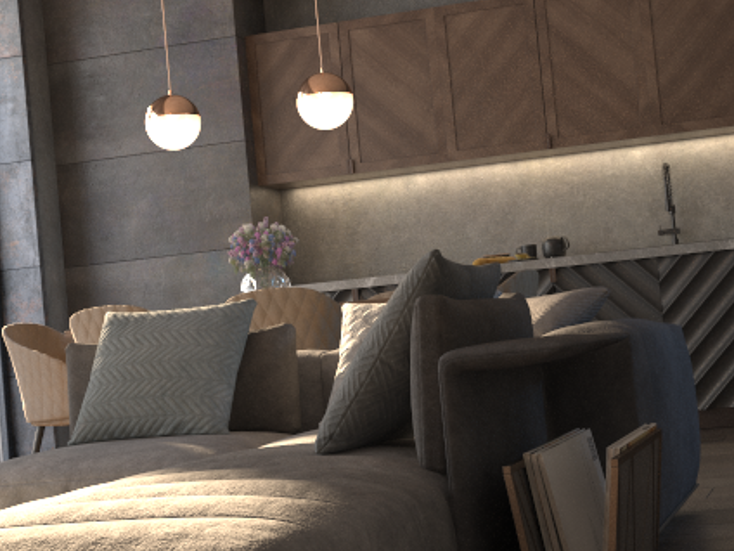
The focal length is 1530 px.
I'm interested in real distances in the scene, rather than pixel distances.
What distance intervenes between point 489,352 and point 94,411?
2078mm

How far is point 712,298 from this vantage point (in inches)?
306

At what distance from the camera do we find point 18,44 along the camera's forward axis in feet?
28.6

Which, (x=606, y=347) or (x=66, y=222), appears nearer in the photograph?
(x=606, y=347)

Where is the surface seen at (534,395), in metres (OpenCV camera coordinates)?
(0.39, 0.28, 3.54)

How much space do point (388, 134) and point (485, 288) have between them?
202 inches

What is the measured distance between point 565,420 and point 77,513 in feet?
5.10

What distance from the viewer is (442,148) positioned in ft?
27.7

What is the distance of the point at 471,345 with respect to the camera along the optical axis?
3.10m

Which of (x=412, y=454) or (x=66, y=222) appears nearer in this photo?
(x=412, y=454)

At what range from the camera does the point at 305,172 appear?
8.69 meters

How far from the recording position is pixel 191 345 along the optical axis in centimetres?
468

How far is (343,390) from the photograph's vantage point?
324cm

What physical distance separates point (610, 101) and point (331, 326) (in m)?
3.12

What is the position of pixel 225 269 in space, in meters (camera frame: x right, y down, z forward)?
(-0.80, -0.03, 8.68)

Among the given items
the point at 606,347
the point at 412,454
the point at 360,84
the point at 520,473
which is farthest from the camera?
the point at 360,84

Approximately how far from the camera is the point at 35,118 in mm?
8848

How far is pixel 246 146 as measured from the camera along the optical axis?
8670 mm

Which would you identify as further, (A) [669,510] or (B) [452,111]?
(B) [452,111]

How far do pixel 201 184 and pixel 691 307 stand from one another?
2.85m

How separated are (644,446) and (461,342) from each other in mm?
443

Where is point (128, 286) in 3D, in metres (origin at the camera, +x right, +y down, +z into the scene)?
(-1.37, 0.06, 8.87)

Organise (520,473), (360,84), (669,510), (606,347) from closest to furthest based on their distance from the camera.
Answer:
(520,473) → (606,347) → (669,510) → (360,84)
